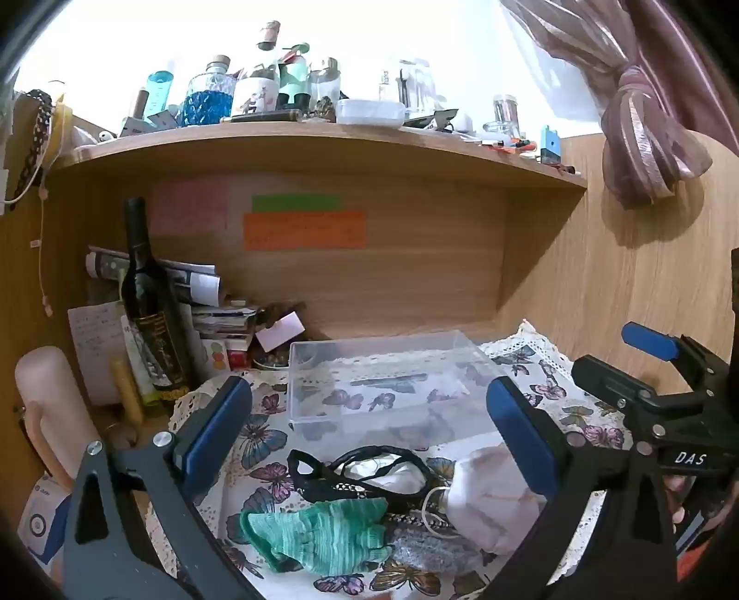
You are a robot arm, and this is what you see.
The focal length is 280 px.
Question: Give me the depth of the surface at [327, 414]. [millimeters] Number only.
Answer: 347

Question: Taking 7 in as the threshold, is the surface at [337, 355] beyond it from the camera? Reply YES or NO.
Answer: YES.

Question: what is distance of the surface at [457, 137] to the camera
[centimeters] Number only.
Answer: 26.7

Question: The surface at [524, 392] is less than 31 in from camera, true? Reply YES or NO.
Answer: YES.

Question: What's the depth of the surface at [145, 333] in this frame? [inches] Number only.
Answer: 9.5

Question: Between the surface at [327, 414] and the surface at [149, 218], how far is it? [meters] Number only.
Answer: 0.431

